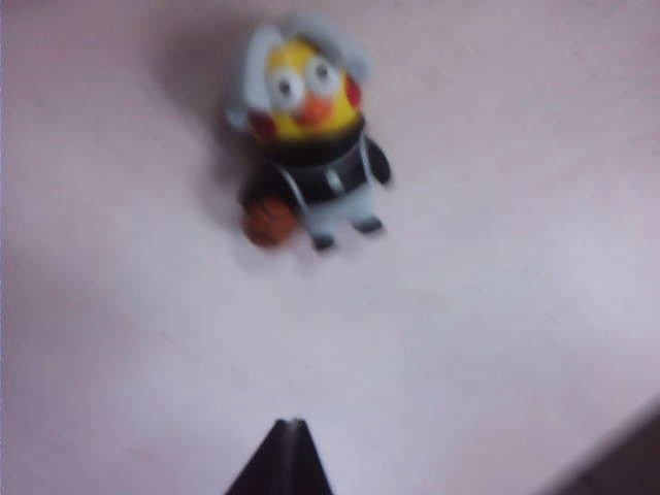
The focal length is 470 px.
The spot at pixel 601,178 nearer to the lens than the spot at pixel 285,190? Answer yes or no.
no
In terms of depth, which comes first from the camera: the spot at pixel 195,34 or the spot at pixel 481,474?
the spot at pixel 195,34
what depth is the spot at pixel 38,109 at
140 mm
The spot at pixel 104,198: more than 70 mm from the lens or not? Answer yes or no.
yes
